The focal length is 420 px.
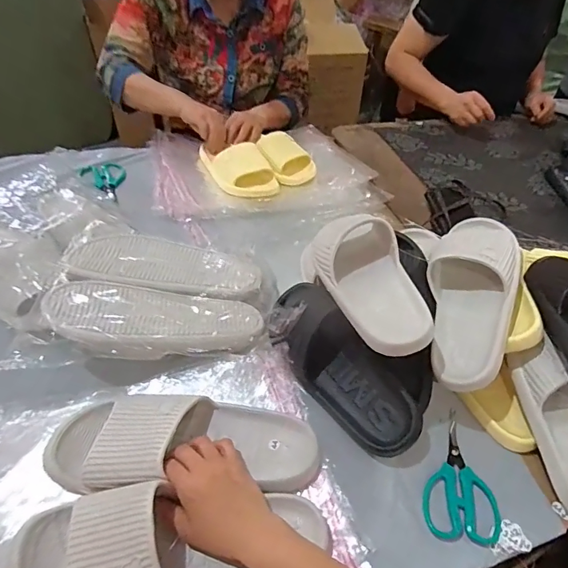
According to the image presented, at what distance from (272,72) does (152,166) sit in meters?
0.48

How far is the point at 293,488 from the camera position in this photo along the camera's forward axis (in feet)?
1.48

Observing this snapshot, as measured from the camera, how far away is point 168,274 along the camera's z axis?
0.62 metres

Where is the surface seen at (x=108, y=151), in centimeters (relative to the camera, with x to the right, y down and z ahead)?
(-39.9, -29.9, 106.9)

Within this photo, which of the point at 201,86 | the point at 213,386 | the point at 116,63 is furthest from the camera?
the point at 201,86

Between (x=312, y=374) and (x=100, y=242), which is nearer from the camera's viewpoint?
(x=312, y=374)

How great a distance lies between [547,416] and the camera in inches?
18.85

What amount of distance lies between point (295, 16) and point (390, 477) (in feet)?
3.92

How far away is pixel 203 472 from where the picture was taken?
41.5 cm

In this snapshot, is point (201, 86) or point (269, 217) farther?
point (201, 86)

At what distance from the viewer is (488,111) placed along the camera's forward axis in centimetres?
108.0

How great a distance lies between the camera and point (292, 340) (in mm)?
560

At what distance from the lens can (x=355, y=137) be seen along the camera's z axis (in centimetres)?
109.9

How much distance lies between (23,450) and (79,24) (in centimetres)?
236.1

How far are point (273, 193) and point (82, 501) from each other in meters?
0.65

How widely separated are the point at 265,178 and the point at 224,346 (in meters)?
0.45

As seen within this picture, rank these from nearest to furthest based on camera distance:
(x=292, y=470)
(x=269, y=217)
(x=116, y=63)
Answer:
1. (x=292, y=470)
2. (x=269, y=217)
3. (x=116, y=63)

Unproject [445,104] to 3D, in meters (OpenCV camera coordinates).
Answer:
(0.426, -0.462, 1.111)

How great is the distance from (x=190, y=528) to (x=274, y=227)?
0.55m

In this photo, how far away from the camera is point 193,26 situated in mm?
1161

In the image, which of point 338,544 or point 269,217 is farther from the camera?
point 269,217

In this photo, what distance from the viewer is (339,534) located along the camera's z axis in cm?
41.8

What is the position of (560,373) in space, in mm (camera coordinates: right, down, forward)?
(338, 109, 472)
